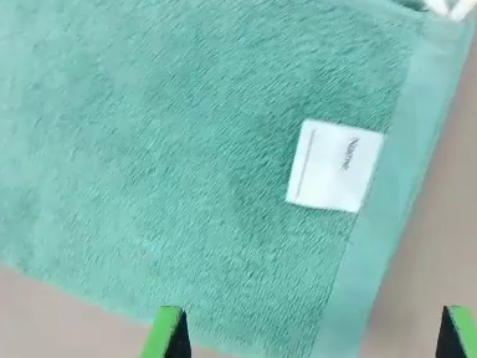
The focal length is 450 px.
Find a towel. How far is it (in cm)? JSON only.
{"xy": [116, 73], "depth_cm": 17.7}
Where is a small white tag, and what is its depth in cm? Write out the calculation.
Pixel: (337, 156)
Endpoints: (325, 208), (343, 126)
Span in the image = √((343 - 325)² + (208 - 126)²) = 84 px
True span ≈ 3.5 cm
Depth = focal length × true span / span in the image = 450 × 3.5 / 84 = 18.8 cm
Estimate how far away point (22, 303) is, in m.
0.230
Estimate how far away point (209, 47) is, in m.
0.171
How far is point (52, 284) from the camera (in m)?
0.221
